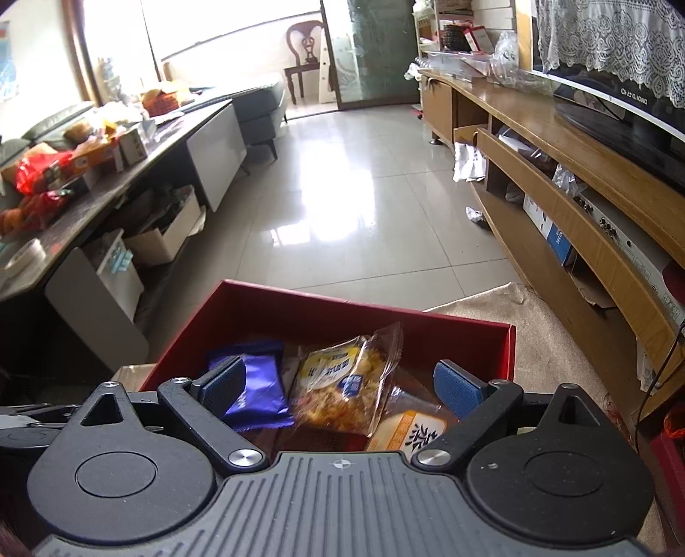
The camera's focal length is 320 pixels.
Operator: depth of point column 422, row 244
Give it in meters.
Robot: ~0.858 m
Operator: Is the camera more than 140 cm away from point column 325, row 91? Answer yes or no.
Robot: yes
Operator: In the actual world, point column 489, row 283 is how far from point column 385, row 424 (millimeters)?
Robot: ~609 mm
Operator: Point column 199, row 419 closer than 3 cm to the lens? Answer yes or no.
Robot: no
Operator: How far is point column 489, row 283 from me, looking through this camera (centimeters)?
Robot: ~70.7 cm
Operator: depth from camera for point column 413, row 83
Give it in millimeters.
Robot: ~2164 mm
